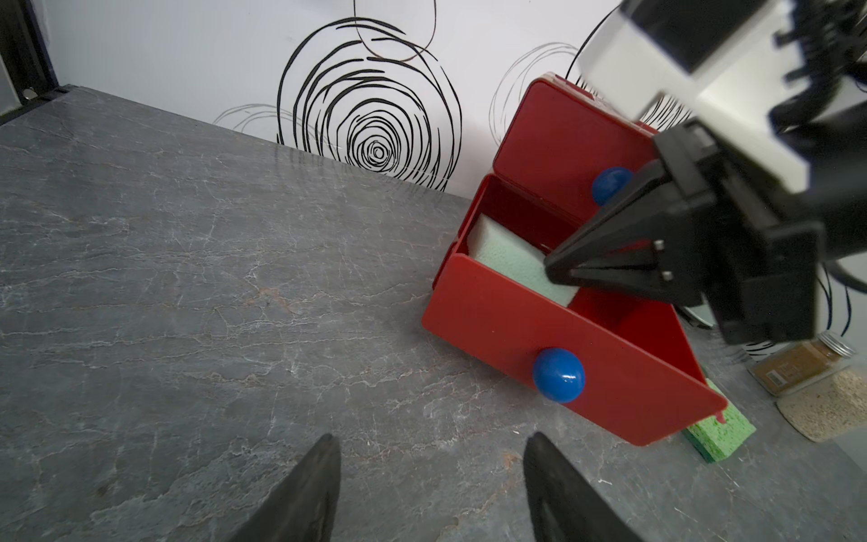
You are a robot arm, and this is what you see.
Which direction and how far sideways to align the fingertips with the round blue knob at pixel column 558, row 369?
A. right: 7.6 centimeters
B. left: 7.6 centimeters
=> A.
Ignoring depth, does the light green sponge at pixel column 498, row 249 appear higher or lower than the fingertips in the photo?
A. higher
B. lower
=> A.
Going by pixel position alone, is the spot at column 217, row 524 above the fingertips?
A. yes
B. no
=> B.
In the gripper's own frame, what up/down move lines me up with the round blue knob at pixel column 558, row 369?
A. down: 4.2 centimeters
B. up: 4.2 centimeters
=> A.
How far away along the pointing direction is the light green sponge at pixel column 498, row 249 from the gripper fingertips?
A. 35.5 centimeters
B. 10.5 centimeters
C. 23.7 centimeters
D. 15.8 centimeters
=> D.
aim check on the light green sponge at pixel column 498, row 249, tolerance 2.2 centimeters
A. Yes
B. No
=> B.
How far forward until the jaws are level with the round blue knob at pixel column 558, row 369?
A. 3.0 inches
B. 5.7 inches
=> A.
